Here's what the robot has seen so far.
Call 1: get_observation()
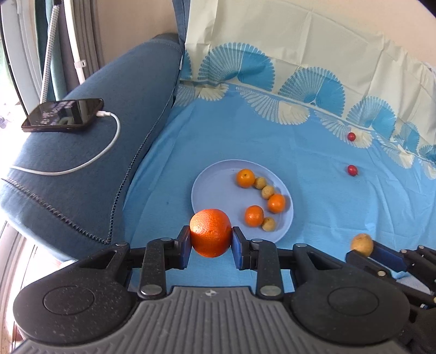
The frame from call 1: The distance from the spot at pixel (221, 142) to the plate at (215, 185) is 139 mm.
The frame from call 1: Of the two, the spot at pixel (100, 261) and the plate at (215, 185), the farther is the plate at (215, 185).
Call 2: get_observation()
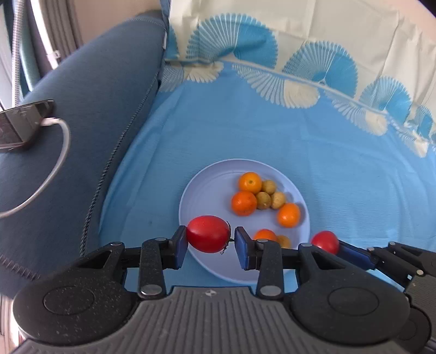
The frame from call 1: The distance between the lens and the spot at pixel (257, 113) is 570 mm.
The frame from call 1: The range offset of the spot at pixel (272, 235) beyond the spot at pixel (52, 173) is 143 mm.
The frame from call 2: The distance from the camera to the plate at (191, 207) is 291 mm.
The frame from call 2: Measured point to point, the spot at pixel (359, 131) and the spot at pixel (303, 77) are 234 mm apart.
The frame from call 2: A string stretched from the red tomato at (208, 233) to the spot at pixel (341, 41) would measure 652 mm.
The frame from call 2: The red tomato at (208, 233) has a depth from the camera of 127 mm.
